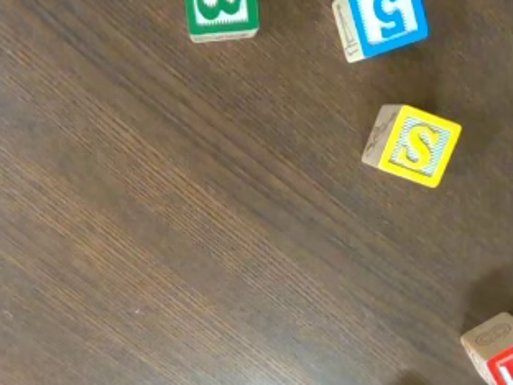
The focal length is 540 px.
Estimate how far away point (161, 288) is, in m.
0.284
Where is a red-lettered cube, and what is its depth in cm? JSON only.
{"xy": [503, 346], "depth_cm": 27.2}
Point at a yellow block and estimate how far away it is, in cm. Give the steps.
Location: (425, 137)
Endpoints: (408, 178), (432, 114)
Span in the image = sqrt((432 - 408)**2 + (178 - 114)**2) = 68 px
True span ~ 3.0 cm
Depth = focal length * true span / span in the image = 540 * 3.0 / 68 = 23.8 cm
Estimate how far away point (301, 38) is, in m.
0.256
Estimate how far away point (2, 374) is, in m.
0.293
